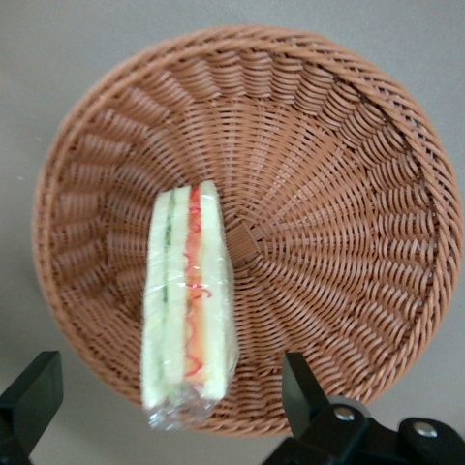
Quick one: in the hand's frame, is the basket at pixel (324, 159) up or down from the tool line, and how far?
up: 90 millimetres

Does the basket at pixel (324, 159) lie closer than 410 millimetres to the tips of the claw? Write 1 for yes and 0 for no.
1

